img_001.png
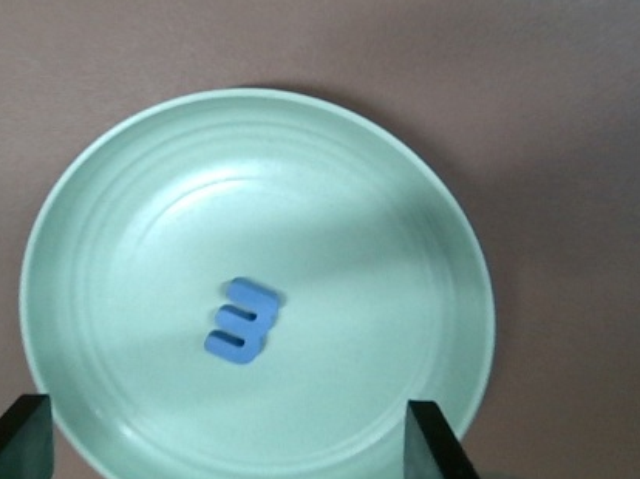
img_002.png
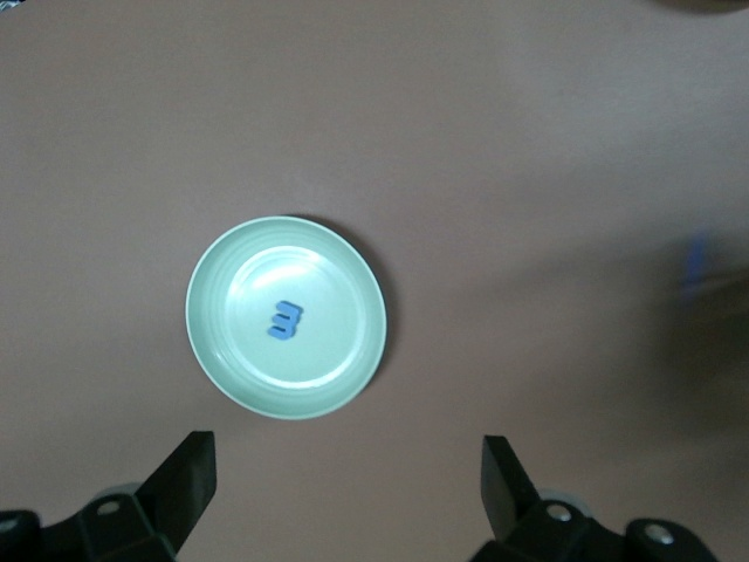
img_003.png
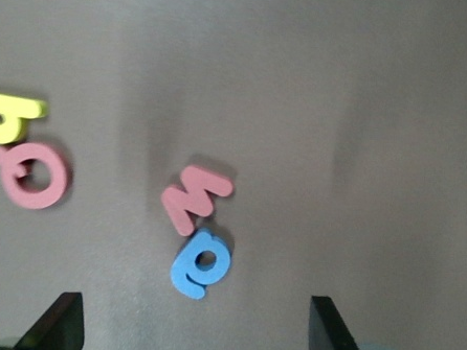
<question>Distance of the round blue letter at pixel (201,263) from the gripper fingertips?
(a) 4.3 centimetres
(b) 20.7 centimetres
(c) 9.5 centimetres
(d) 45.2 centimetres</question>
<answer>a</answer>
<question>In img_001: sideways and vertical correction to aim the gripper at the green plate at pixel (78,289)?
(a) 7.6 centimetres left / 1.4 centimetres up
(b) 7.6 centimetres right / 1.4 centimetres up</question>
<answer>a</answer>
